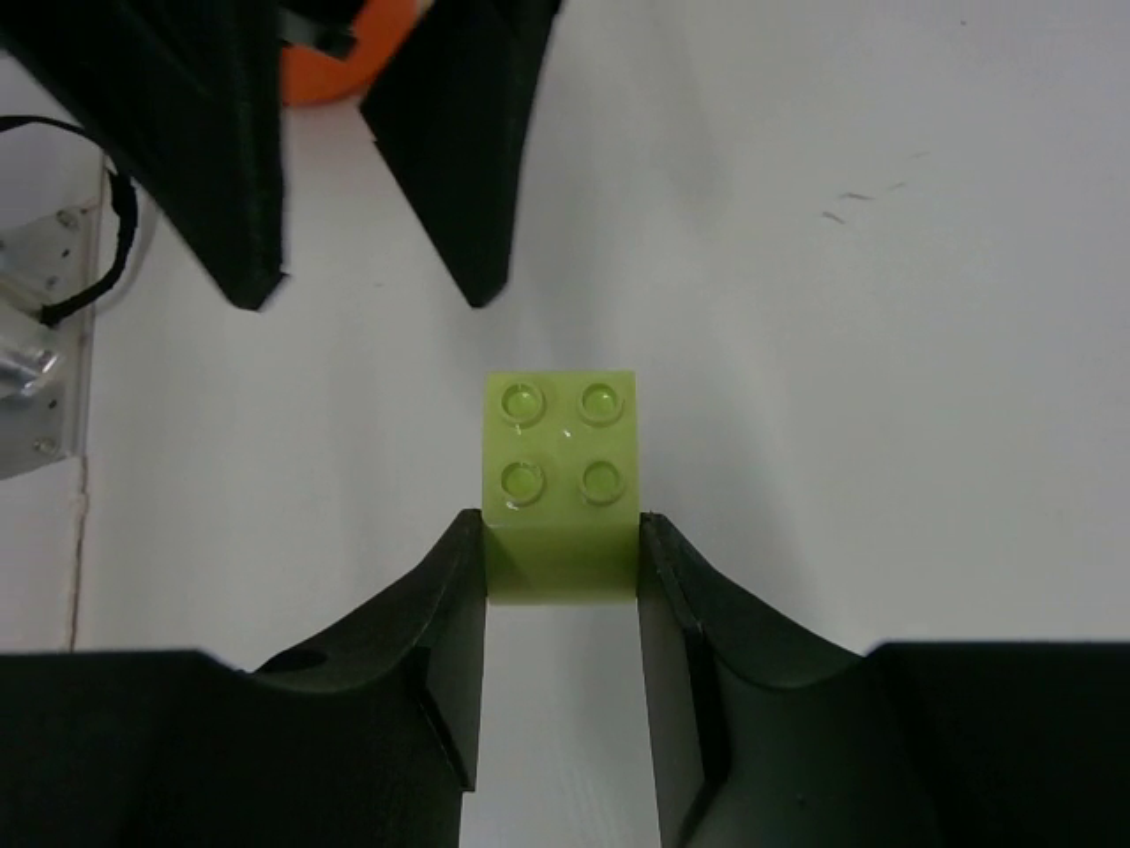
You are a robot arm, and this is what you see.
> How wide does the hand have to open to take the lime brick at pixel (558, 428)? Tell me briefly.
0.030 metres wide.
> Okay, and how long is the lime brick at pixel (558, 428)? Tell me briefly.
Best guess, 0.047 metres.
> Please tell me the depth of the lime brick at pixel (558, 428) as seen from the camera. Answer in a sentence.
I'd estimate 0.139 metres.
